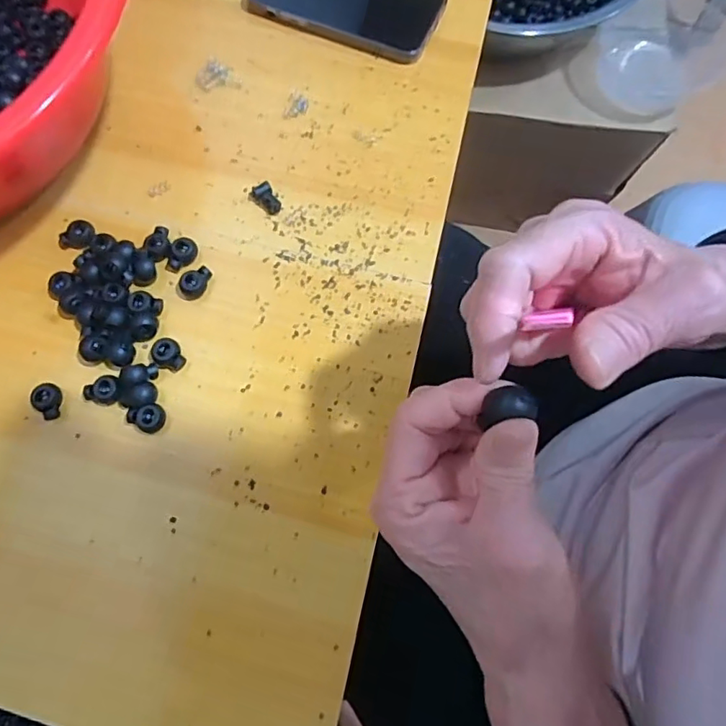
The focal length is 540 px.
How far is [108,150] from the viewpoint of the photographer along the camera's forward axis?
36.5cm

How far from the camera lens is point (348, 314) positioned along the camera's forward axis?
13.81 inches

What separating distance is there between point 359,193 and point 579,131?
1.416 ft

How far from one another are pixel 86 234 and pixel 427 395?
10.34 inches

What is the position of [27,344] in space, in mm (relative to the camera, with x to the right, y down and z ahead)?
(-219, -12, 330)

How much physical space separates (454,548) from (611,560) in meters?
0.115

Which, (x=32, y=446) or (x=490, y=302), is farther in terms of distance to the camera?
(x=32, y=446)

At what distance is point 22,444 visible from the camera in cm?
31.3

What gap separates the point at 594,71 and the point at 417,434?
66.9 cm

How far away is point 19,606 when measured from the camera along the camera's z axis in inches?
11.32

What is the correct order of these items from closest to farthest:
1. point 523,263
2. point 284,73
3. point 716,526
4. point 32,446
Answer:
point 523,263
point 716,526
point 32,446
point 284,73

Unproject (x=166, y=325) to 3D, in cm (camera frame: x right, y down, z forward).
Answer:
(-13.0, -2.5, 33.9)

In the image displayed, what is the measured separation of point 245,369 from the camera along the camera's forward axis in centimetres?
33.4

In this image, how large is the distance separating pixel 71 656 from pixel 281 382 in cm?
18.6

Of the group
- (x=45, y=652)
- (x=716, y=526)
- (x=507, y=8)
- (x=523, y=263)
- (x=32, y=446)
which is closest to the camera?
(x=523, y=263)

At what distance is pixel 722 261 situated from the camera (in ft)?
0.810

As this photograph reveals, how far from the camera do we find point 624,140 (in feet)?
2.248

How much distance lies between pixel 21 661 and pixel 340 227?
316 millimetres

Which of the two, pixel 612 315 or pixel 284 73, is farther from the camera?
pixel 284 73

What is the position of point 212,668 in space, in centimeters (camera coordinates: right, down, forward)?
(-8.1, 16.1, 28.8)

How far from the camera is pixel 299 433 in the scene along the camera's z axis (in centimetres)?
32.9

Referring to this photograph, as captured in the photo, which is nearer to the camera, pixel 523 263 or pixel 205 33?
pixel 523 263

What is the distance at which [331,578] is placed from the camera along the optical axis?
1.011 ft
